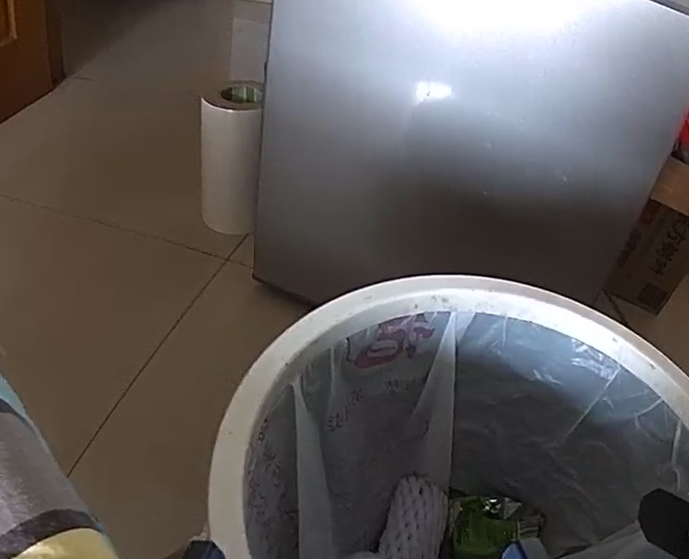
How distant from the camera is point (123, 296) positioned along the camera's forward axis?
0.921 meters

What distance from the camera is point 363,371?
11.48 inches

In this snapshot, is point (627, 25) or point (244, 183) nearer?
point (627, 25)

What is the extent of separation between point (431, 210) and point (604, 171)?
217 millimetres

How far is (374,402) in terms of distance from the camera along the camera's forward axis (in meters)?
0.309

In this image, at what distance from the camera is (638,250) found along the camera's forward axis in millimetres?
1003

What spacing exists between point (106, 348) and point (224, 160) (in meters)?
0.356

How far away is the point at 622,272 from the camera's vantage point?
3.412ft

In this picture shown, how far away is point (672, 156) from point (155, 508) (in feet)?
3.067

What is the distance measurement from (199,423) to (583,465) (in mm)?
554

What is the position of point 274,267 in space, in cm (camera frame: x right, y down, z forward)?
(-10.4, -1.9, 89.3)

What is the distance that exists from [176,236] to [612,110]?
2.461 ft

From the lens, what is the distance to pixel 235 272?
99.1 centimetres

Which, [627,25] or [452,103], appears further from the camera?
[452,103]

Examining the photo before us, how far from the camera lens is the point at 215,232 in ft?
3.504

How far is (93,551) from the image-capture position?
0.136 m

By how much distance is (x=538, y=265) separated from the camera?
2.390 feet

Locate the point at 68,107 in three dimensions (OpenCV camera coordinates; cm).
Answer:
(-71.5, -48.1, 142.8)

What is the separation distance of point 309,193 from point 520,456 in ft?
1.694

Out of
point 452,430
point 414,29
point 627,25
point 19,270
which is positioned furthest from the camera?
point 19,270

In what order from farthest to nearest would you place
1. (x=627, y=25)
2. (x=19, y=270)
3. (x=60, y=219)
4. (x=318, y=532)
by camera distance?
(x=60, y=219) → (x=19, y=270) → (x=627, y=25) → (x=318, y=532)

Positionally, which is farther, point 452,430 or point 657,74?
point 657,74

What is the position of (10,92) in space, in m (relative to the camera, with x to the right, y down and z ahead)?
(-0.849, -0.522, 1.335)
